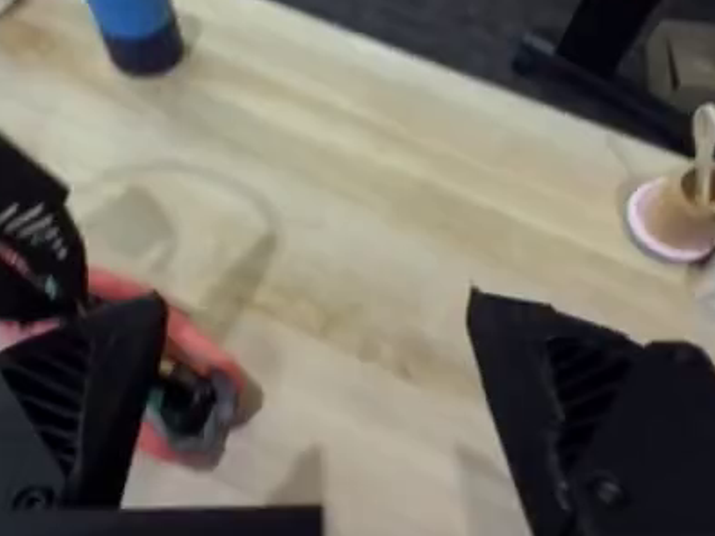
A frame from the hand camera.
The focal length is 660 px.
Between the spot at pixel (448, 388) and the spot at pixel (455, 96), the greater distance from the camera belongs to the spot at pixel (455, 96).
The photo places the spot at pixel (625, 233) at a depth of 615 millimetres.
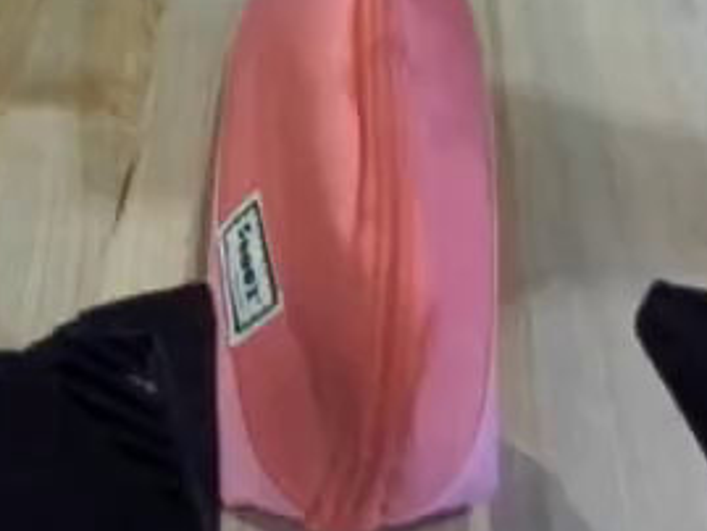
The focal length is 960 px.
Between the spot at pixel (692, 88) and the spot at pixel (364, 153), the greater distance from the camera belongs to the spot at pixel (692, 88).
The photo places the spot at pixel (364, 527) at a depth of 237 millimetres.
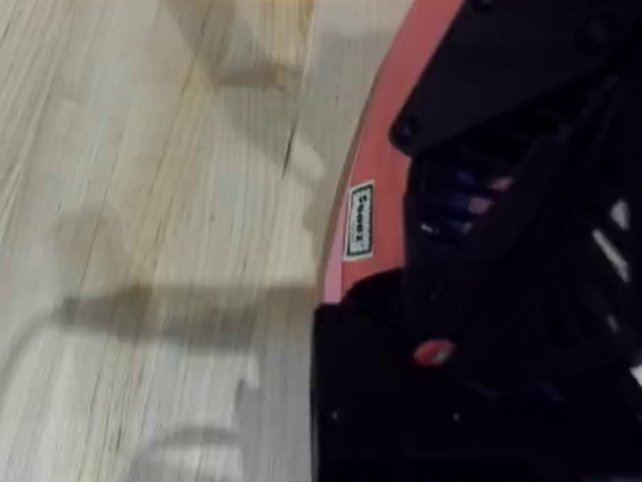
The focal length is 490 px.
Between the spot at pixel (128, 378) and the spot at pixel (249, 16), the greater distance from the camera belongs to the spot at pixel (249, 16).
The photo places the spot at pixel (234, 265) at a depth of 265 millimetres.
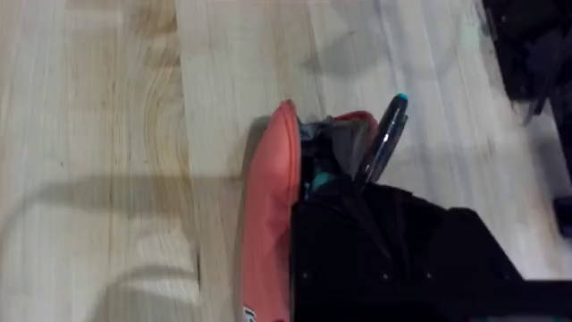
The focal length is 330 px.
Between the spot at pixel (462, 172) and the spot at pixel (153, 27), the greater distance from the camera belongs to the spot at pixel (462, 172).
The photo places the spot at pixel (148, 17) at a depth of 300 millimetres.
